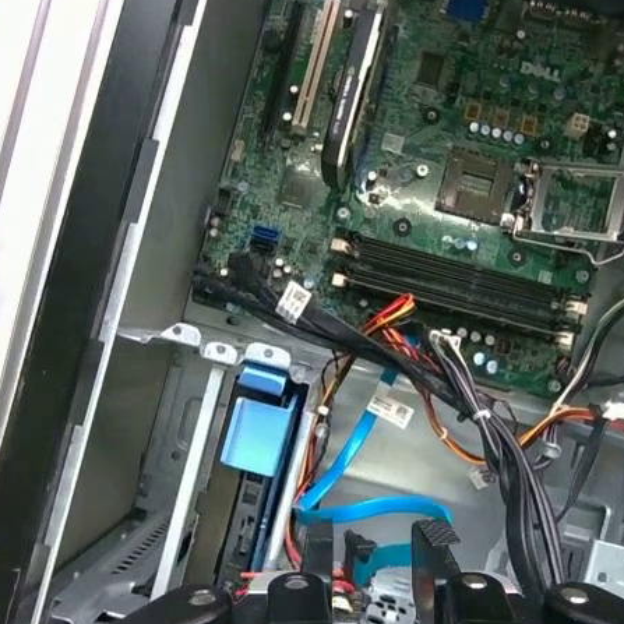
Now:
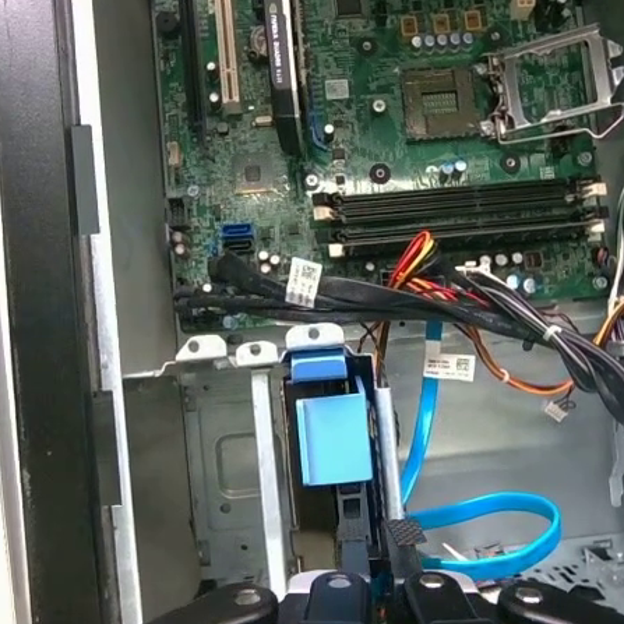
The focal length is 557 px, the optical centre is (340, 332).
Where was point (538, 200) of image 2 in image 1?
[527, 297]
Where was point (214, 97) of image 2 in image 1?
[287, 115]
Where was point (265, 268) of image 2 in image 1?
[277, 273]
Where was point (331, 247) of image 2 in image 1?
[335, 276]
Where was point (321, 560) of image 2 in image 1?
[215, 523]
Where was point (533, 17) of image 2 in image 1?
[583, 140]
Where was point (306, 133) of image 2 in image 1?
[350, 174]
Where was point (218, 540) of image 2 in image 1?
[159, 480]
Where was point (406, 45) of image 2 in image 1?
[465, 126]
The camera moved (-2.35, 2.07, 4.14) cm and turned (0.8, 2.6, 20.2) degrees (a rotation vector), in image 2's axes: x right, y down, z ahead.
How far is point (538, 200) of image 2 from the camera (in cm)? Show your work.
Same point in image 1: (527, 297)
Lens distortion: small
Without the rotation = (527, 297) rotated by (-0.8, -2.6, -20.2) degrees = (478, 248)
Parallax in x = 478 - 538 = -60 px
Pixels from centre = 478 - 340 = 138 px
Depth = (focal length * move right - pixels from centre * move ahead) / parallax = (557 * (-2.35) - 138 * 4.14) / (-60) = (-1308.95 - 571.32) / (-60) = -1880.27 / (-60) = 31.3 cm
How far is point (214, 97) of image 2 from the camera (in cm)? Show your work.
Same point in image 1: (287, 115)
Lens distortion: small
Without the rotation = (287, 115) rotated by (-0.8, -2.6, -20.2) degrees = (191, 158)
Parallax in y = 158 - 97 = 61 px
Pixels from centre = 158 - 332 = -174 px
Depth = (focal length * move down - pixels from centre * move ahead) / parallax = (557 * 2.07 - (-174) * 4.14) / 61 = (1152.99 - (-720.36)) / 61 = 1873.35 / 61 = 30.7 cm
